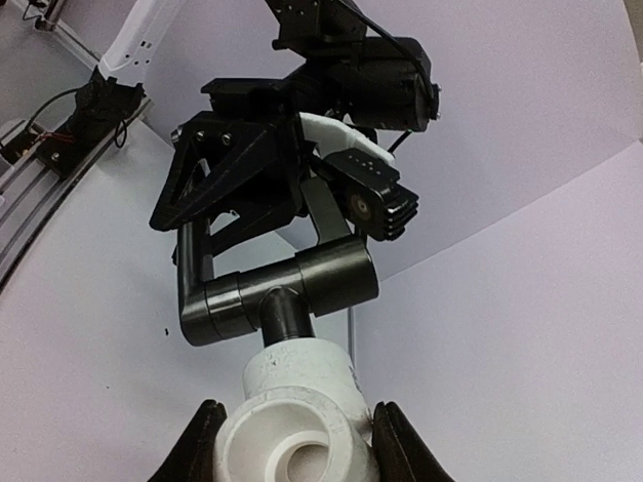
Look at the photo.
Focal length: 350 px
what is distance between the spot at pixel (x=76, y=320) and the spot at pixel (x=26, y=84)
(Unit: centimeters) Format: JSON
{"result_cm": 41.4}
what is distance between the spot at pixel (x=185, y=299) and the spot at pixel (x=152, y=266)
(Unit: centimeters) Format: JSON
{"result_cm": 43.6}
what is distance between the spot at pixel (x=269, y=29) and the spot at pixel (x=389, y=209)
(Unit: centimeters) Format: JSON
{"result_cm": 53.7}
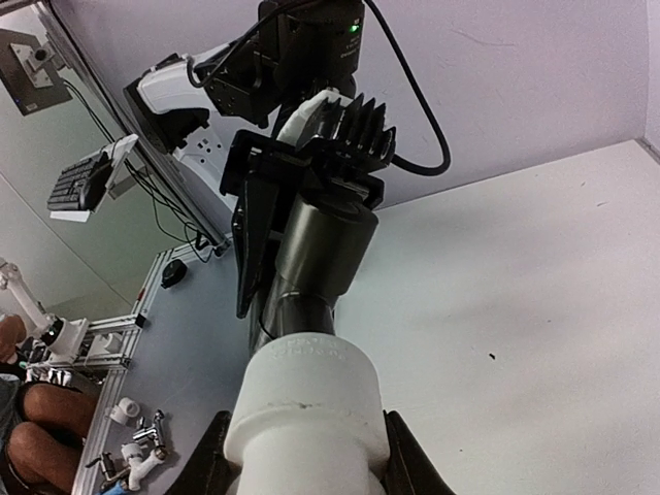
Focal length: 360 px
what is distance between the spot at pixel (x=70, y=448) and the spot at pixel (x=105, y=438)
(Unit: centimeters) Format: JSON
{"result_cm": 15.0}
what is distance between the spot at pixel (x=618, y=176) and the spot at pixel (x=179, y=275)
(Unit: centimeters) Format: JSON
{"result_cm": 101.4}
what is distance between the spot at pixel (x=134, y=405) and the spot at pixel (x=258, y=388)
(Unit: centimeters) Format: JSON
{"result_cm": 69.9}
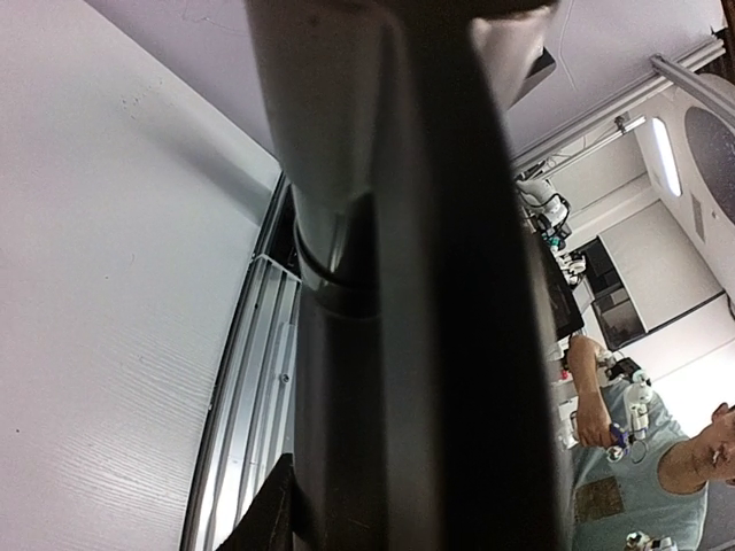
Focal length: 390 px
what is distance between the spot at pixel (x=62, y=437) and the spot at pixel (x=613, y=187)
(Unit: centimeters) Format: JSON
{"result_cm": 569.1}
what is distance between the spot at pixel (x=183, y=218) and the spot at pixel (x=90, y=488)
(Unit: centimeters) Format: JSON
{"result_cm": 35.6}
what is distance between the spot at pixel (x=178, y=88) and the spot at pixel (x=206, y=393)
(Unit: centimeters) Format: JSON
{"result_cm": 51.9}
